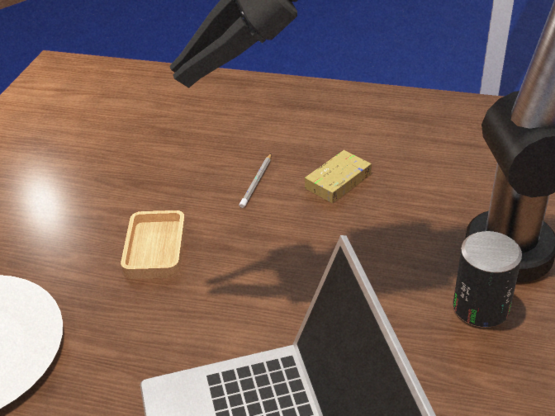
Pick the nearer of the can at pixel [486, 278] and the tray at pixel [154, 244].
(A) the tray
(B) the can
B
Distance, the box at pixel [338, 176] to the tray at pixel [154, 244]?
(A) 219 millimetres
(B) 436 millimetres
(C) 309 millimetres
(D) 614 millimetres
C
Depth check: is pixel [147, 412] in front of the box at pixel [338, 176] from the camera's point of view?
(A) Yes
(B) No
A
